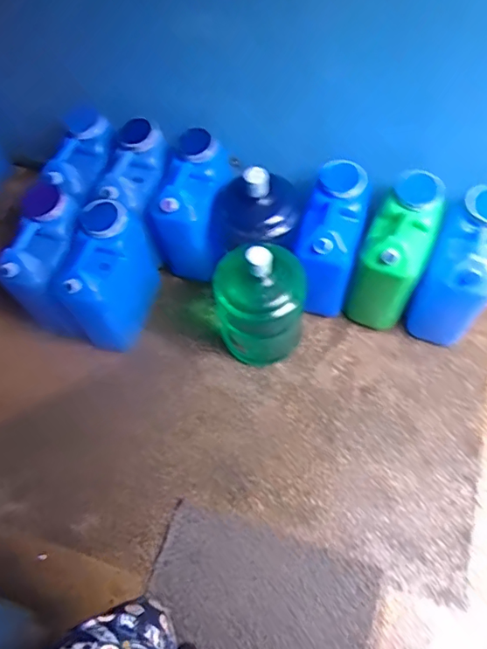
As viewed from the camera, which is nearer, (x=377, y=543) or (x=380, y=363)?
(x=377, y=543)

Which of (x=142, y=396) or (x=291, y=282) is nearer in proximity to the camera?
(x=291, y=282)

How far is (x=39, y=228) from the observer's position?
151.4 cm

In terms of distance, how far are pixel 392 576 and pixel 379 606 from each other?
8.3cm

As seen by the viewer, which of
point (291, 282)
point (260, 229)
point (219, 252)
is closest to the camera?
point (291, 282)

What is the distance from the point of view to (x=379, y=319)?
1.60 metres

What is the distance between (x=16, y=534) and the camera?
4.861ft

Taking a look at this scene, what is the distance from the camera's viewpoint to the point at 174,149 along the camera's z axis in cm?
167.8

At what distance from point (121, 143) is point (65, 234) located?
0.40 metres

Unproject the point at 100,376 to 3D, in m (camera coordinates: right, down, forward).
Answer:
(-0.475, 0.172, 1.702)

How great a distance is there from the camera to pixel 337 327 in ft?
5.62

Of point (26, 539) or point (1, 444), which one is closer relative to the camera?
point (26, 539)

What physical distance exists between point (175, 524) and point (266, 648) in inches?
15.66

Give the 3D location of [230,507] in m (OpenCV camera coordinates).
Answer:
(-0.038, 0.538, 1.500)

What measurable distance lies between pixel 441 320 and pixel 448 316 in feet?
0.15

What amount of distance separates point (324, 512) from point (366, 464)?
0.19 metres

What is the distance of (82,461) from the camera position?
1577 millimetres

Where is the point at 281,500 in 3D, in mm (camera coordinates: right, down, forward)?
(112, 516, 1494)

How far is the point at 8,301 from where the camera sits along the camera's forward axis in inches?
66.71

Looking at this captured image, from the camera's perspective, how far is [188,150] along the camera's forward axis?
1.66 m

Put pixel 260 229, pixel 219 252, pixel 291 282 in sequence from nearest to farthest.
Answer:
pixel 291 282 < pixel 260 229 < pixel 219 252

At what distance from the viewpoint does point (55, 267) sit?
150.0 centimetres

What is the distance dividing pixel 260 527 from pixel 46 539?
0.61m
